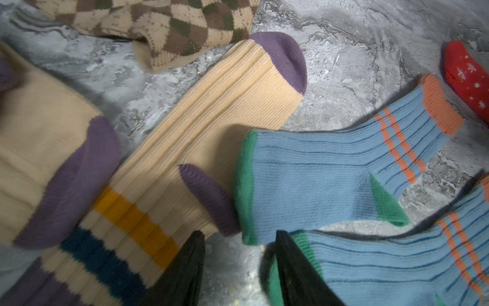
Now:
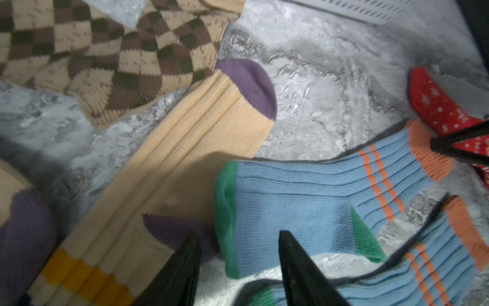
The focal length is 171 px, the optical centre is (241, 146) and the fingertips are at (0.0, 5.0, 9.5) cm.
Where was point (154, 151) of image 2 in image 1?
[189, 108]
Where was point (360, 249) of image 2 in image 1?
[381, 215]
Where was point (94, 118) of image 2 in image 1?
[152, 58]
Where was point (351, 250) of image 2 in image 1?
[372, 216]
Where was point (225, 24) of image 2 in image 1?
out of view
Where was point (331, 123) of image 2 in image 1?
[362, 90]
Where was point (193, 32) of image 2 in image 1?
out of view
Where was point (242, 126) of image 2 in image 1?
[271, 96]
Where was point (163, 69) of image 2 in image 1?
[209, 23]
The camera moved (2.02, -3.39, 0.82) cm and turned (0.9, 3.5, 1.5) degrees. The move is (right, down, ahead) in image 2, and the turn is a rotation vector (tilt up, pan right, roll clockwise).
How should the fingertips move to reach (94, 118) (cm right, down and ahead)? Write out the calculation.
Match in image 1: (152, 58)
Lens distortion: small
With the camera's turn undone = (152, 58) rotated by (-0.9, -3.5, -1.5) degrees = (137, 61)
Disparity in y = 61 − 118 = -57 px
Pixels from centre = 61 − 146 = -85 px
Depth = (focal length × move down − pixels from centre × move ahead) / disparity = (171 × (-3.39) − (-85) × 0.82) / (-57) = (-579.69 − (-69.7)) / (-57) = -509.99 / (-57) = 8.9 cm
Right of the camera ≈ -7.7 cm
Down from the camera ≈ -1.3 cm
Offset = (right, down, depth) − fingertips = (-7.7, -1.3, 8.9) − (0.0, 5.0, 9.5) = (-7.7, -6.3, -0.6) cm
Between the fingers? no
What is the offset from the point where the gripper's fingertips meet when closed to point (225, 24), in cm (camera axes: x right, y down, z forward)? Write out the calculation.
Match in image 1: out of view, so can't triangulate
Depth ≈ 14.7 cm
Right of the camera ≈ -1.3 cm
Down from the camera ≈ -9.8 cm
Offset = (right, down, depth) − fingertips = (-1.3, -9.8, 14.7) − (0.0, 5.0, 9.5) = (-1.3, -14.8, 5.2) cm
Between the fingers? no
